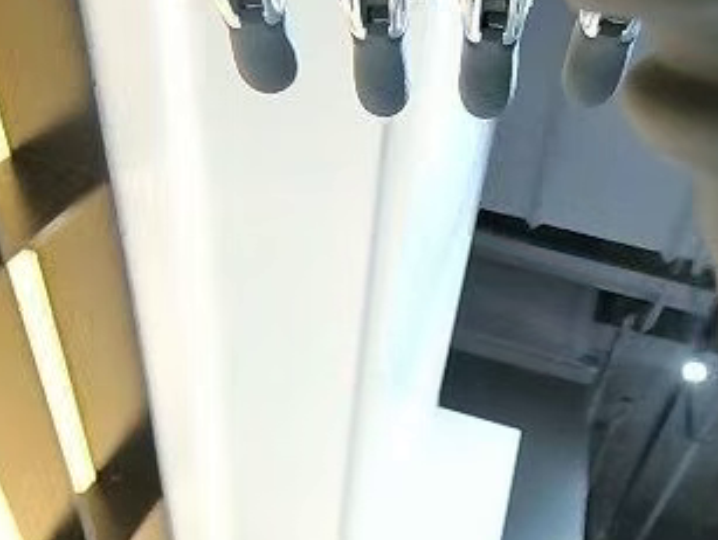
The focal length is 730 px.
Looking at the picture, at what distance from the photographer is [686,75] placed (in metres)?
0.06

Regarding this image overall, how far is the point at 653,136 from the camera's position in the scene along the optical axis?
0.219ft

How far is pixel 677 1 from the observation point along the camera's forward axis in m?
0.05

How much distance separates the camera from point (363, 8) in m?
0.17
